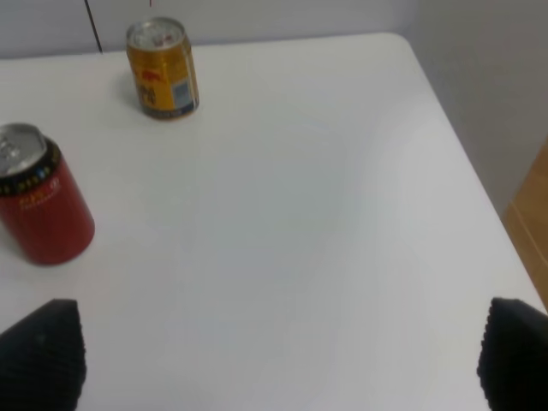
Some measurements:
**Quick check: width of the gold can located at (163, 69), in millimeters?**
62 mm

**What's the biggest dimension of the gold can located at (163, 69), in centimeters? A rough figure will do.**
10 cm

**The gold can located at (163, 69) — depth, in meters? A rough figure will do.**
0.52 m

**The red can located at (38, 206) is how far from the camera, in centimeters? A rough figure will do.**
39 cm

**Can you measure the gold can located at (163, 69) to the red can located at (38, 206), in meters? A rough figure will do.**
0.20 m

